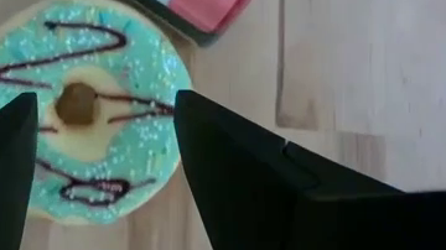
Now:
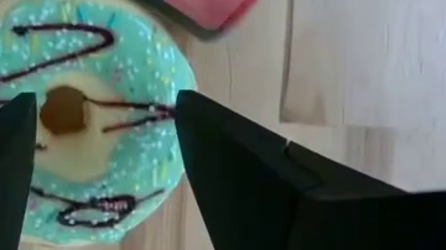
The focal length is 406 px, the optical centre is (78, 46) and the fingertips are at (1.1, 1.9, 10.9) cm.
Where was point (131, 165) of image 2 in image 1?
[130, 152]
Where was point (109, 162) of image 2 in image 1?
[110, 147]
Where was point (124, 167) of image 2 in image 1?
[123, 153]
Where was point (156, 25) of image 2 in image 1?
[163, 36]
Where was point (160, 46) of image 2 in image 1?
[164, 53]
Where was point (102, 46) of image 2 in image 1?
[115, 46]
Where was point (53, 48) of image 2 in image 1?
[75, 43]
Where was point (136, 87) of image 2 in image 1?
[141, 83]
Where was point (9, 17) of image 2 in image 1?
[42, 14]
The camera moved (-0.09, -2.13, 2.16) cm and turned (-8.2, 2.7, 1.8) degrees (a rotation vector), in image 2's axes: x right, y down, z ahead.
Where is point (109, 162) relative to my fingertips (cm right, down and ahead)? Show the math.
Match in image 1: (110, 147)
Lens distortion: small
Without the rotation = (110, 147) rotated by (8.2, -2.7, -1.8) degrees = (92, 86)
Shift in y = 86 - 162 = -76 px
Pixels from centre = 86 - 46 = 40 px
Depth = (focal length × move down - pixels from centre × move ahead) / shift = (406 × (-2.13) - 40 × 2.16) / (-76) = (-864.78 - 86.4) / (-76) = -951.18 / (-76) = 12.5 cm
Right of the camera = (x - centre x) × depth / focal length = (109 - 78) × 12.5 / 406 = 1.0 cm
Down from the camera = (y - centre y) × depth / focal length = (162 - 46) × 12.5 / 406 = 3.6 cm
Offset = (right, down, depth) - fingertips = (1.0, 3.6, 12.5) - (1.1, 1.9, 10.9) = (-0.1, 1.7, 1.6) cm
Between the fingers? no
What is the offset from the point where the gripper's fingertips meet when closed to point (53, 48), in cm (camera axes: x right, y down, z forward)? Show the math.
Match in image 1: (75, 43)
Lens distortion: small
Without the rotation = (75, 43) rotated by (8.2, -2.7, -1.8) degrees = (55, -15)
Shift in y = -15 - 48 = -63 px
Pixels from centre = -15 - 46 = -61 px
Depth = (focal length × move down - pixels from centre × move ahead) / shift = (406 × (-2.13) - (-61) × 2.16) / (-63) = (-864.78 - (-131.76)) / (-63) = -733.02 / (-63) = 11.6 cm
Right of the camera = (x - centre x) × depth / focal length = (53 - 78) × 11.6 / 406 = -0.7 cm
Down from the camera = (y - centre y) × depth / focal length = (48 - 46) × 11.6 / 406 = 0.1 cm
Offset = (right, down, depth) - fingertips = (-0.7, 0.1, 11.6) - (1.1, 1.9, 10.9) = (-1.8, -1.8, 0.7) cm
Between the fingers? maybe
